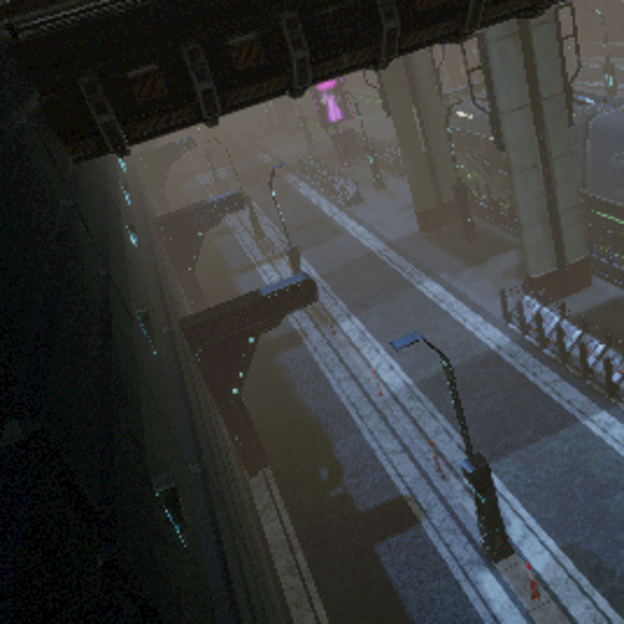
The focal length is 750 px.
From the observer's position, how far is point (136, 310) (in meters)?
13.0

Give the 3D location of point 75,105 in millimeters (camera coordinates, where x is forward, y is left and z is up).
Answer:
(10121, 2908, 2523)

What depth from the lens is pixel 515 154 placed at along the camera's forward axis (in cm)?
2270

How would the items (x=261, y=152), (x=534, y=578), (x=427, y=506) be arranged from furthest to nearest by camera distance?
(x=261, y=152) → (x=427, y=506) → (x=534, y=578)

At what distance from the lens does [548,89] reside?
2224 cm

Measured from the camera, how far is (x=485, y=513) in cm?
1465

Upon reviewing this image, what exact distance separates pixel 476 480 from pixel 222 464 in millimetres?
5024

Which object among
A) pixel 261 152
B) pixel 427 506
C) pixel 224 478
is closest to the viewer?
pixel 224 478

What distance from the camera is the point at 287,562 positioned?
57.1 ft

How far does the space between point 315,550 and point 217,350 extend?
5727 mm

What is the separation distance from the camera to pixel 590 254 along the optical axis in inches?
1003

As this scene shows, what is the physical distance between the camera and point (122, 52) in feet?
33.1

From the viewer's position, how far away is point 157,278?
20.1m

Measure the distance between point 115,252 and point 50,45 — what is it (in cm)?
309

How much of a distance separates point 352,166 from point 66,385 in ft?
153

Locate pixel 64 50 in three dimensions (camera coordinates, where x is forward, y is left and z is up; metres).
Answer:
(9.69, 2.89, 3.06)

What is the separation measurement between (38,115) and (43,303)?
5020 millimetres

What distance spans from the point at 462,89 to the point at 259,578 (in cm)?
3090

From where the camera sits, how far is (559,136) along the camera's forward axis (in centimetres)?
2285

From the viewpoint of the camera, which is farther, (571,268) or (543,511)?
(571,268)

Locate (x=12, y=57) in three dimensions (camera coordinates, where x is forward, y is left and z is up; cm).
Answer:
(983, 353, 299)

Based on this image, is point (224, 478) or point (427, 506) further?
point (427, 506)

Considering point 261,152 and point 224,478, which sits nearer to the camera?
point 224,478
